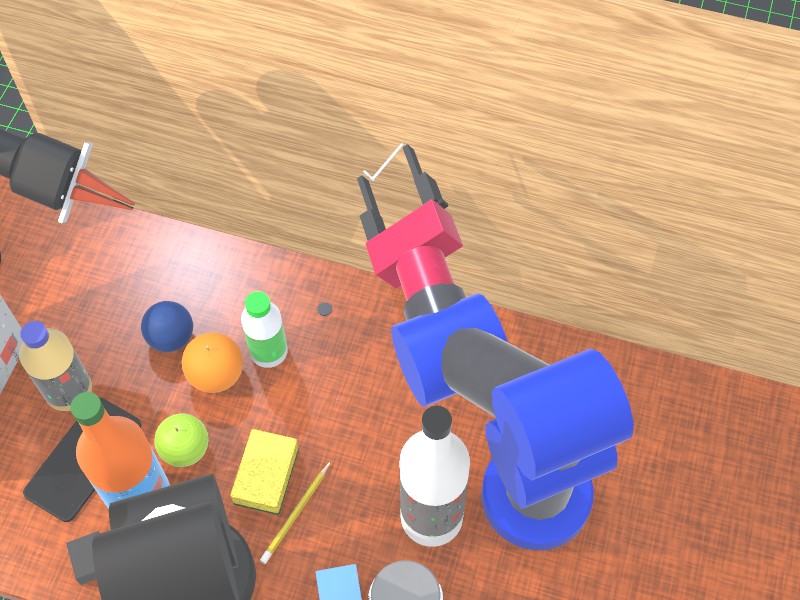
Does the camera see the spot at (x=267, y=320) at a greater distance than the bottle @ (x=114, y=452)? Reply YES or NO.
YES
Please tell me the depth of the pencil @ (x=293, y=516) as seen from the camera. [feet] Tell me briefly.
4.7 ft or so.
How far is the spot at (x=433, y=378) from where the picture was taken in feet? Tell me briefly.
Depth: 4.4 ft.
what is distance of the spot at (x=341, y=568) to the camera
[feet] Tell me briefly.
4.4 ft, roughly.
I'd like to know the distance between the spot at (x=45, y=543) and the bottle @ (x=114, y=452). [feet] Tell me briefly.
roughly 0.8 ft
Depth to the spot at (x=346, y=588), please. [feet] Tell me briefly.
4.4 ft or so.
